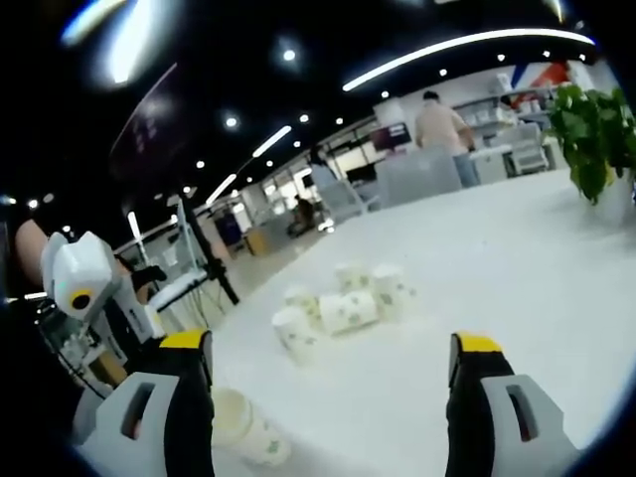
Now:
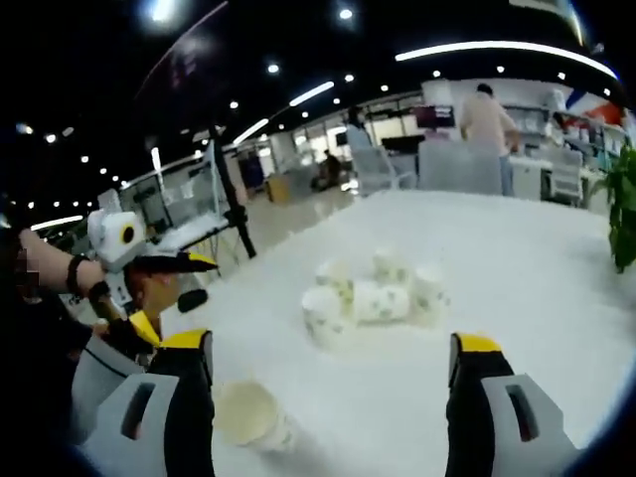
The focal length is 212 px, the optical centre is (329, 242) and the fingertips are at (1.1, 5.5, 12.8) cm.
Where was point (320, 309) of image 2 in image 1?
[290, 325]
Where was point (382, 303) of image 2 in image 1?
[347, 309]
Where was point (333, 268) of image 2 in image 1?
[300, 290]
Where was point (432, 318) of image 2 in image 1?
[397, 311]
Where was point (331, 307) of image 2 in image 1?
[300, 322]
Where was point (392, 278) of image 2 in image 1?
[355, 286]
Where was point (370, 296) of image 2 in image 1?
[335, 305]
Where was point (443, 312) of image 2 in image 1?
[408, 303]
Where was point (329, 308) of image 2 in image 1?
[298, 323]
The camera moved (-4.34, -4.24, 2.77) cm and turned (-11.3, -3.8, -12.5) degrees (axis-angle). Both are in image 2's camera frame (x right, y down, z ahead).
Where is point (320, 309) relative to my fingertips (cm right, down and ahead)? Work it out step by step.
Same point in image 1: (290, 325)
Lens distortion: small
Corrected for the turn = (290, 325) rotated by (11.3, 3.8, 12.5) degrees = (294, 271)
Parallax in y = 271 - 309 = -38 px
Pixels from centre = 271 - 242 = 29 px
Depth = (focal length · move down - pixels from centre · move ahead) / parallax = (212 · (-4.24) - 29 · 2.77) / (-38) = (-898.88 - 80.33) / (-38) = -979.21 / (-38) = 25.8 cm
Right of the camera ≈ -1.0 cm
Down from the camera ≈ 8.6 cm
From the fingertips = (right, down, depth) - fingertips = (-1.0, 8.6, 25.8) - (1.1, 5.5, 12.8) = (-2.1, 3.1, 13.0) cm
If I closed now, would that point be between the fingertips? no
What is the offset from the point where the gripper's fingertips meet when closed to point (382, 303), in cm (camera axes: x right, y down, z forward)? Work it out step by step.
Same point in image 1: (347, 309)
Lens distortion: small
Corrected for the turn = (347, 309) rotated by (11.3, 3.8, 12.5) degrees = (350, 269)
Parallax in y = 269 - 303 = -34 px
Pixels from centre = 269 - 242 = 27 px
Depth = (focal length · move down - pixels from centre · move ahead) / parallax = (212 · (-4.24) - 27 · 2.77) / (-34) = (-898.88 - 74.79) / (-34) = -973.67 / (-34) = 28.6 cm
Right of the camera ≈ 7.6 cm
Down from the camera ≈ 8.7 cm
From the fingertips = (right, down, depth) - fingertips = (7.6, 8.7, 28.6) - (1.1, 5.5, 12.8) = (6.5, 3.2, 15.8) cm
If I closed now, would that point be between the fingertips? no
